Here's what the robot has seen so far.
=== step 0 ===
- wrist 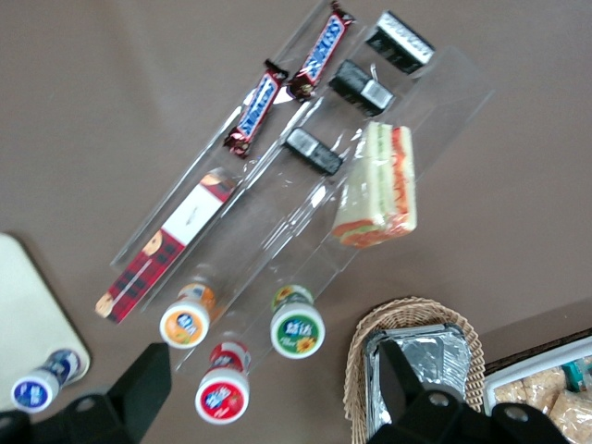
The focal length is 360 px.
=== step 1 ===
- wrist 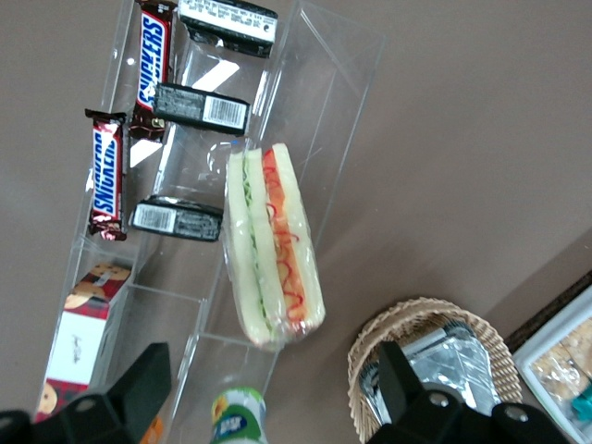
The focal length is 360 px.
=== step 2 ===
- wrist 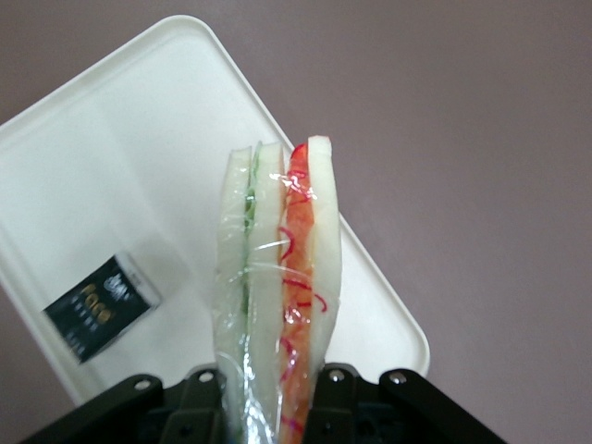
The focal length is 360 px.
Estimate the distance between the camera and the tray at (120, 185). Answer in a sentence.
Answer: The camera is separated from the tray at (120, 185) by 31.2 cm.
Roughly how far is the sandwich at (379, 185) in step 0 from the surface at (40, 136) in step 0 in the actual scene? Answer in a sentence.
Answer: The 3D distance between the sandwich at (379, 185) in step 0 and the surface at (40, 136) in step 0 comes to 50.6 cm.
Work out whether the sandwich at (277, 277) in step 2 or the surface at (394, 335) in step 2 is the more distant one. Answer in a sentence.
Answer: As for the sandwich at (277, 277) in step 2 and the surface at (394, 335) in step 2, the farther away is the surface at (394, 335) in step 2.
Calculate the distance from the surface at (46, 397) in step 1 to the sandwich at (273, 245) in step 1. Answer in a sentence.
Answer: The estimated distance from the sandwich at (273, 245) in step 1 to the surface at (46, 397) in step 1 is 30.6 cm.
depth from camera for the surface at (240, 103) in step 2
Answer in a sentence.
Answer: The range from the camera to the surface at (240, 103) in step 2 is 31.6 cm.
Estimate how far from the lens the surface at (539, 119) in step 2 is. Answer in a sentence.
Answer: The camera's distance to the surface at (539, 119) in step 2 comes out to 31.6 cm.
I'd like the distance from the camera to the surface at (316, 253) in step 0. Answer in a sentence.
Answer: Seen from the camera, the surface at (316, 253) in step 0 lies at a depth of 58.8 cm.
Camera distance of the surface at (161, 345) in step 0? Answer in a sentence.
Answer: The distance from the camera to the surface at (161, 345) in step 0 is 13.6 cm.
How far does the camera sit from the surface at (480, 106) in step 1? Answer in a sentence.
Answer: The picture puts the surface at (480, 106) in step 1 at a depth of 46.0 cm.
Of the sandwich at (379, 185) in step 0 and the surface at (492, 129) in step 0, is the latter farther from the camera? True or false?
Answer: True.
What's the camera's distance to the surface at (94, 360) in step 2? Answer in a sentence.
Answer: The range from the camera to the surface at (94, 360) in step 2 is 30.1 cm.
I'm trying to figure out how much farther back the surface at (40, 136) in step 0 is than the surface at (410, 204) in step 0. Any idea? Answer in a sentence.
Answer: Compared with the surface at (410, 204) in step 0, the surface at (40, 136) in step 0 is farther from the lens by 18.3 cm.
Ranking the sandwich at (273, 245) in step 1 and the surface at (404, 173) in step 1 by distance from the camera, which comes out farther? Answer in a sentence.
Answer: Ranking the sandwich at (273, 245) in step 1 and the surface at (404, 173) in step 1 by depth, the farther comes out as the surface at (404, 173) in step 1.
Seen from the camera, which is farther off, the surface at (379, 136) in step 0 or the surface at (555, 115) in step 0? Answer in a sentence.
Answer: Seen from the camera, of the surface at (379, 136) in step 0 and the surface at (555, 115) in step 0 the further one is the surface at (555, 115) in step 0.
